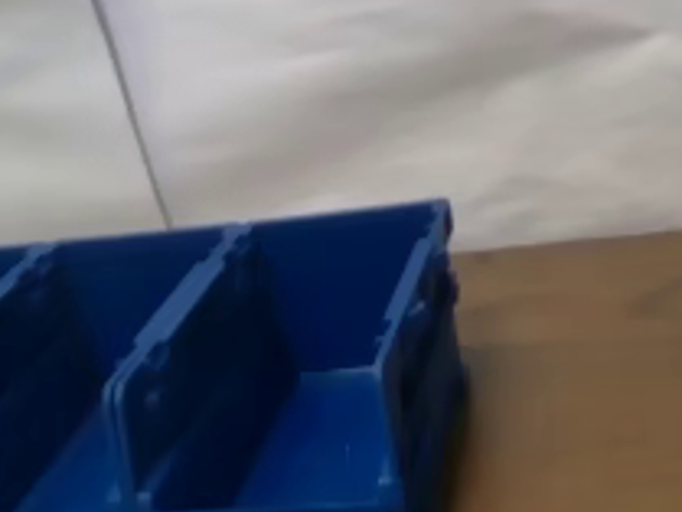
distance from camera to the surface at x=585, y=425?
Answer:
around 17.1 inches
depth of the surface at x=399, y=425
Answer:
around 14.3 inches
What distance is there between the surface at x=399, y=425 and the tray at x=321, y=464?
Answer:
around 3.6 inches
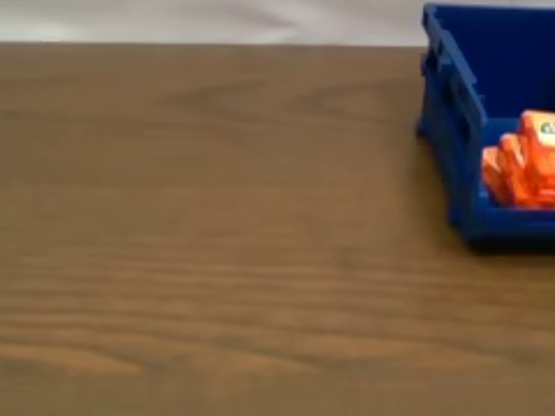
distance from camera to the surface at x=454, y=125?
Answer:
around 15.9 inches
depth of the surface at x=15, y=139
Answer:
around 18.9 inches
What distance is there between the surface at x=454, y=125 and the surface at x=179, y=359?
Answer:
around 7.5 inches
